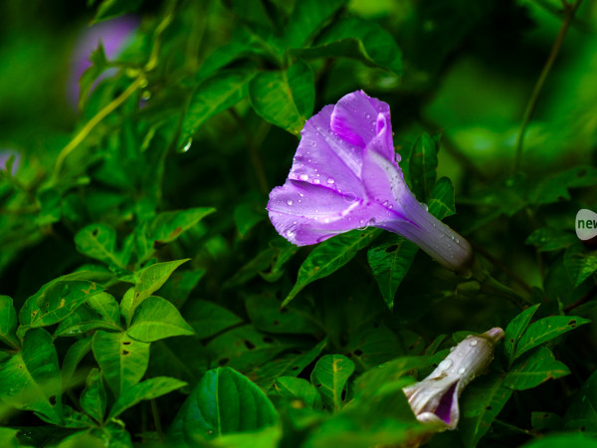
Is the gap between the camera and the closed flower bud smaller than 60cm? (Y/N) Y
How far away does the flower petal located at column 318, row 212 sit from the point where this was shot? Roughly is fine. Maybe 32cm.
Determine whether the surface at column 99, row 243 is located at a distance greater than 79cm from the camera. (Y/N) N
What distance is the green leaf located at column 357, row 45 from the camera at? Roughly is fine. Approximately 34cm.
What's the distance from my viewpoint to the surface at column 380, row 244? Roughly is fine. The camera is 32cm from the surface at column 380, row 244.
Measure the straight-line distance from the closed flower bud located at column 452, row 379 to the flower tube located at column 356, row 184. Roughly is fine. Somewhere around 7cm.
